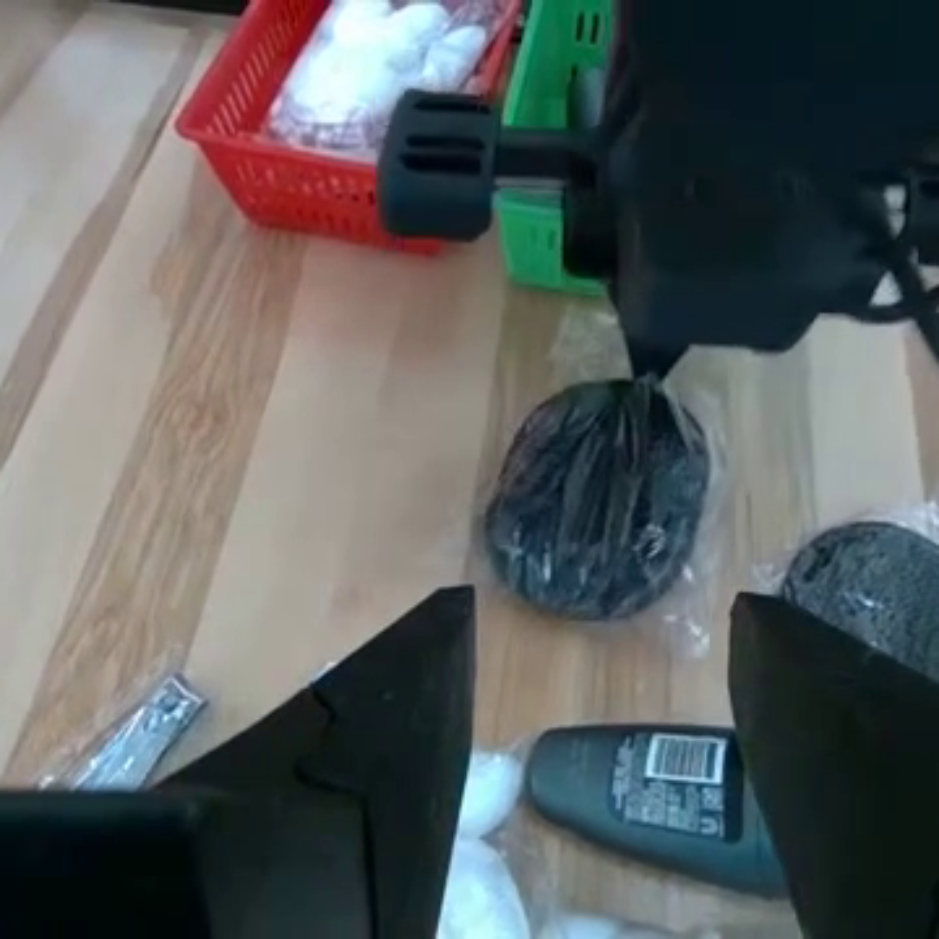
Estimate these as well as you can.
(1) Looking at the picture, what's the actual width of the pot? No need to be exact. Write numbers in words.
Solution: Seventy-three millimetres
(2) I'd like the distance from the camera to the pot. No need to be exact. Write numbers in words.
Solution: Two hundred eighty-nine millimetres
